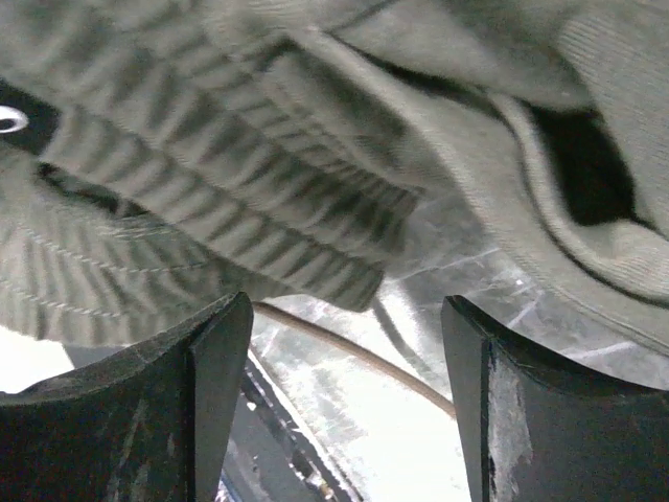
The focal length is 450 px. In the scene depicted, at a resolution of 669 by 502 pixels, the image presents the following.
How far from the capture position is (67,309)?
15.7 centimetres

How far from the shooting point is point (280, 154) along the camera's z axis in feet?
0.40

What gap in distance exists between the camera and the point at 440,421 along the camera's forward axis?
0.20 metres

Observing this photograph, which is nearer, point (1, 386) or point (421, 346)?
point (421, 346)

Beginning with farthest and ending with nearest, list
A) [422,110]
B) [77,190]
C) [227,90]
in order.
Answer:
[77,190], [227,90], [422,110]

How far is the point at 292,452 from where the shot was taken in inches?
9.12

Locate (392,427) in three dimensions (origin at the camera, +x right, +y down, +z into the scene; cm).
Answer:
(2.7, 8.1, 20.7)

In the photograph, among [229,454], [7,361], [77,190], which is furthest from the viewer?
[7,361]

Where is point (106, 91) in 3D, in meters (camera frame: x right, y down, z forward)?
(-0.049, -0.034, 0.101)

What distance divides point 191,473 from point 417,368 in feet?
0.40

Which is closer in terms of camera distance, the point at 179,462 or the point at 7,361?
the point at 179,462

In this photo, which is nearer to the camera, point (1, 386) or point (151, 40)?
point (151, 40)

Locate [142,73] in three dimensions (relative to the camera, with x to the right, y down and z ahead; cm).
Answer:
(-4.2, -3.9, 10.2)

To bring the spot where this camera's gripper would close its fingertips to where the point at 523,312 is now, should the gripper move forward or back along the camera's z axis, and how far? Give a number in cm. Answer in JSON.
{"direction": "forward", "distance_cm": 3.1}

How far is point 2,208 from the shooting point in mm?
154

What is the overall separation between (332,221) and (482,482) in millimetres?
78

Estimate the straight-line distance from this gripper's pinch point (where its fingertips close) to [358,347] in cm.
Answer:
7.3

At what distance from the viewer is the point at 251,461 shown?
24.2 cm

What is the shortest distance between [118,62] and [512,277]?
155 mm

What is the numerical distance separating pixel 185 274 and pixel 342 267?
0.174 ft

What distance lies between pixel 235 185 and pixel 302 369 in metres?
0.14

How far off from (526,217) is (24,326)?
0.17 m

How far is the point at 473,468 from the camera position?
0.11 m

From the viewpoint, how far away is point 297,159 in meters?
0.12

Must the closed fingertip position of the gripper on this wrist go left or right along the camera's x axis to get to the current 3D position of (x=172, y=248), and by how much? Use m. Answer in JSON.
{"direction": "left", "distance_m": 0.056}

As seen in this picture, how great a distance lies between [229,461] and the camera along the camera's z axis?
249mm

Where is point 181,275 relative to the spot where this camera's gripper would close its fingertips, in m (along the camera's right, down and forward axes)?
(-0.055, -0.010, 0.007)
